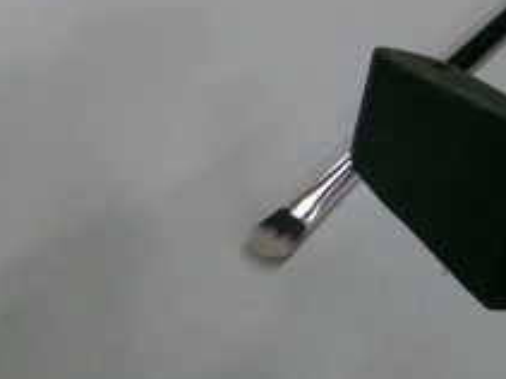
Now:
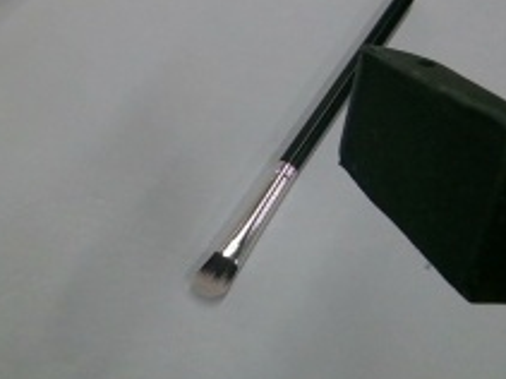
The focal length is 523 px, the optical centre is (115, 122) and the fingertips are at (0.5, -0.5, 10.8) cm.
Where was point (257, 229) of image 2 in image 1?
[337, 190]
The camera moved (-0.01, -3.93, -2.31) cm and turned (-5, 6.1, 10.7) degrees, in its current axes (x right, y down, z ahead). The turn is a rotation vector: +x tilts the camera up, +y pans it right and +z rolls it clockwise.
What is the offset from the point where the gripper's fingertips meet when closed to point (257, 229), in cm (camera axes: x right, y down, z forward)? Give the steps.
In image 1: (337, 190)
Lens distortion: small
Corrected for the turn = (337, 190) rotated by (5, -6.1, -10.7) degrees = (278, 107)
Parallax in y = 107 - 229 = -122 px
Pixels from centre = 107 - 122 = -15 px
Depth = (focal length × move down - pixels from centre × move ahead) / parallax = (523 × (-3.93) - (-15) × (-2.31)) / (-122) = (-2055.39 - 34.65) / (-122) = -2090.04 / (-122) = 17.1 cm
Right of the camera = (x - centre x) × depth / focal length = (257 - 115) × 17.1 / 523 = 4.6 cm
Down from the camera = (y - centre y) × depth / focal length = (229 - 122) × 17.1 / 523 = 3.5 cm
Offset = (right, down, depth) - fingertips = (4.6, 3.5, 17.1) - (0.5, -0.5, 10.8) = (4.1, 4.0, 6.3) cm
Would closing now pinch that exact spot? no
